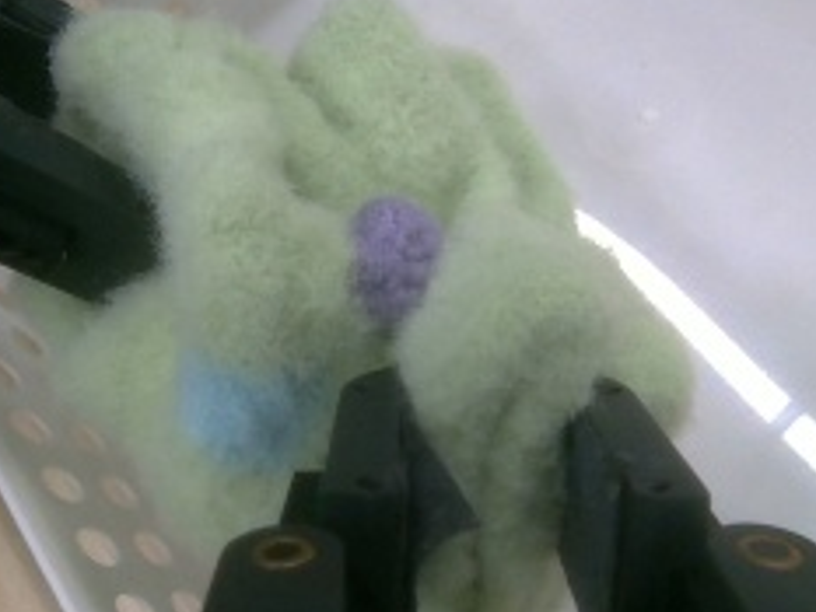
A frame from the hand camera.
Query: Determine the length of the small purple pom-pom. Measure in cm. Return JSON.
Result: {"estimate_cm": 1.6}
Query: Range to the small purple pom-pom in cm? Return JSON.
Result: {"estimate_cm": 9.6}
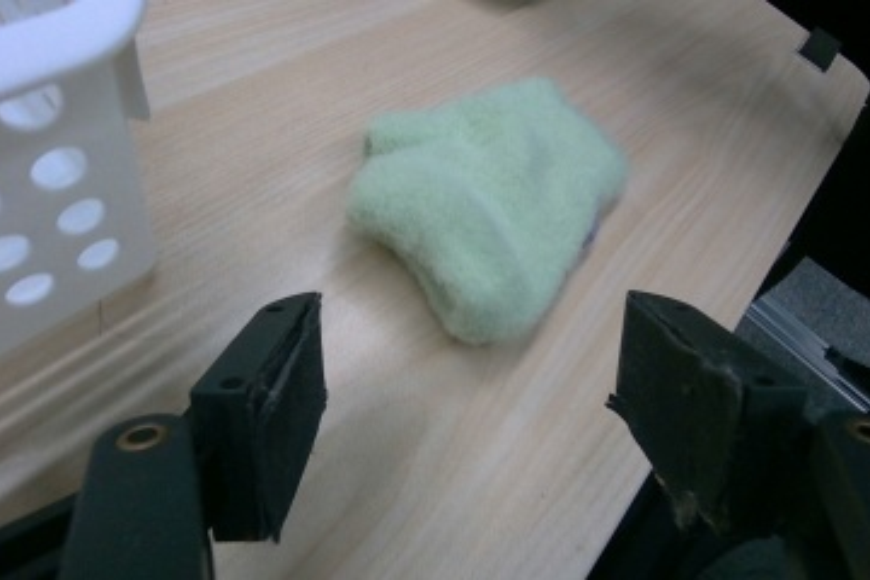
Query: Range to the green cloth in cm? Return JSON.
Result: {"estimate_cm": 16.4}
